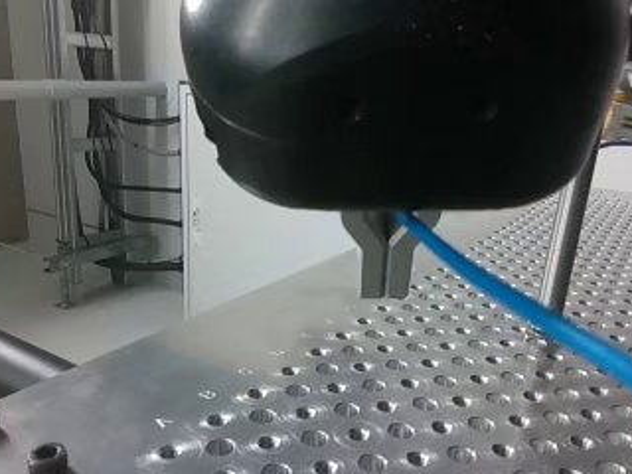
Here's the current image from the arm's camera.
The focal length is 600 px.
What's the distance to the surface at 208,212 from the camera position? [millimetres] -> Approximately 1638 millimetres
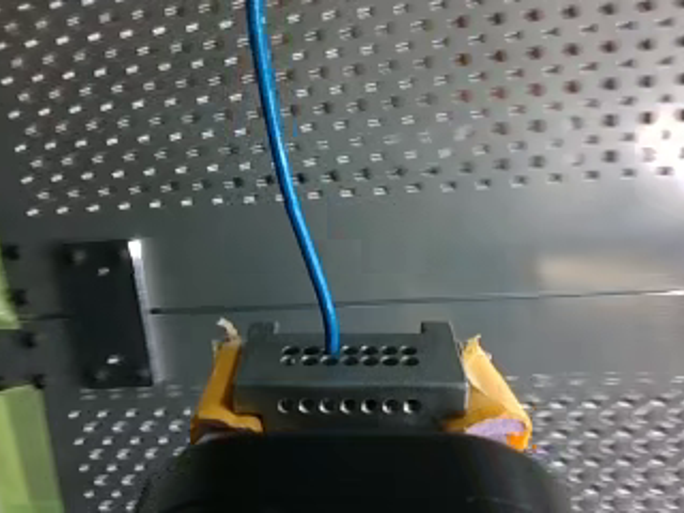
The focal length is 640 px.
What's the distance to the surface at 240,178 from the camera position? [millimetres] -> Approximately 392 millimetres
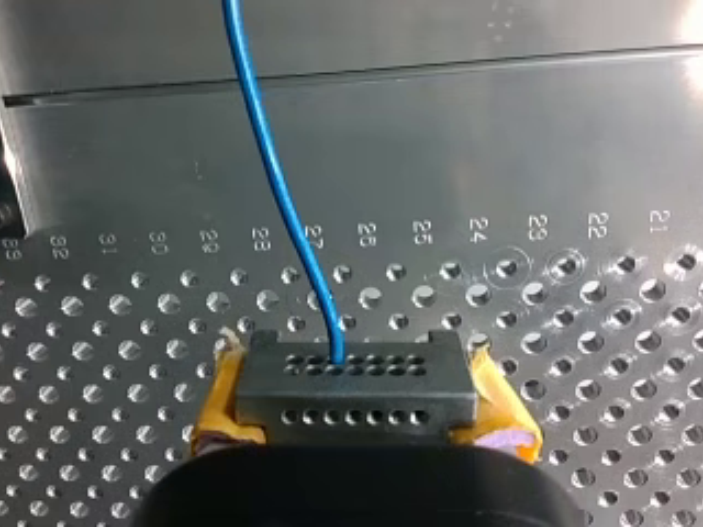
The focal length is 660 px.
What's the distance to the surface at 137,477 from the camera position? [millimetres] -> Approximately 289 millimetres
